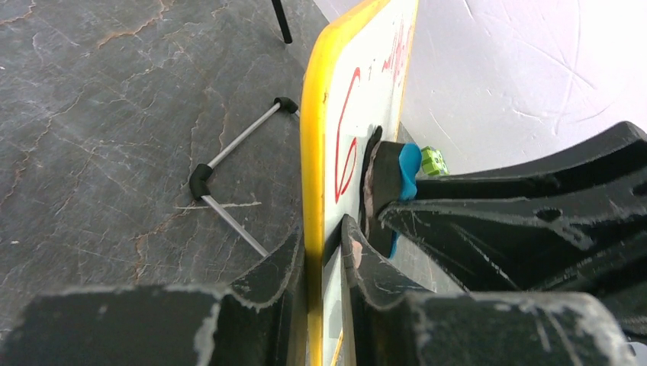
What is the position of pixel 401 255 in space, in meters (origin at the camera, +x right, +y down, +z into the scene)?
(0.085, 0.083, 0.386)

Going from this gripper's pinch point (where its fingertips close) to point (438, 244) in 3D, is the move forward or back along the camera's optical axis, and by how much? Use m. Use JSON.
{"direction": "forward", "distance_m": 0.031}

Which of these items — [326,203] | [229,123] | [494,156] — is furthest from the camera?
[494,156]

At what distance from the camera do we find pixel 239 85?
29.3cm

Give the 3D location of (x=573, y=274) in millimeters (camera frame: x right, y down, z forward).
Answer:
(108, 40, 144)

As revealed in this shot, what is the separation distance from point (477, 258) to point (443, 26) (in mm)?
423

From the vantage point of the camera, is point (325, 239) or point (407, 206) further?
point (407, 206)

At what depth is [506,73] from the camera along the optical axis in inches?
19.52

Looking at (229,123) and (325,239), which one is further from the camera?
(229,123)

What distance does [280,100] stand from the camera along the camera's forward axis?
1.062 ft

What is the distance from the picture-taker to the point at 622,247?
0.13 metres

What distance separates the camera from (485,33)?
474 mm

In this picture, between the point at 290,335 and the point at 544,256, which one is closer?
the point at 290,335

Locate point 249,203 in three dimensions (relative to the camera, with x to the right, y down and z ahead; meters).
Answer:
(-0.060, 0.015, 0.251)

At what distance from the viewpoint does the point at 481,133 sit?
560mm

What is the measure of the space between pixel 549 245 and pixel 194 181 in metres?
0.21

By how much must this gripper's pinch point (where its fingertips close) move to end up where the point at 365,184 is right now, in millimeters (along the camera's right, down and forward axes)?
(22, -19, 26)

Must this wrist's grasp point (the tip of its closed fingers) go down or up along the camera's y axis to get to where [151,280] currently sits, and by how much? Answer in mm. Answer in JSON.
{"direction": "down", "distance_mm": 35}

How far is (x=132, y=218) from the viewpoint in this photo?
0.18 meters

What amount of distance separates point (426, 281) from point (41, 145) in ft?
1.26

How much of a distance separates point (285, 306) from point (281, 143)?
0.26m

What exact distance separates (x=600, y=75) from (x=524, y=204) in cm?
45.8

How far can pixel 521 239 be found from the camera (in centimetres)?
15.7

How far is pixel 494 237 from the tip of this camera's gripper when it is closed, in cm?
8.5

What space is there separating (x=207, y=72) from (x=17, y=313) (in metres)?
0.20

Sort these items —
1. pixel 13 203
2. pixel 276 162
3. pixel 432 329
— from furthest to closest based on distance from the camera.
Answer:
pixel 276 162 → pixel 13 203 → pixel 432 329

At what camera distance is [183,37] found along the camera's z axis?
10.45 inches
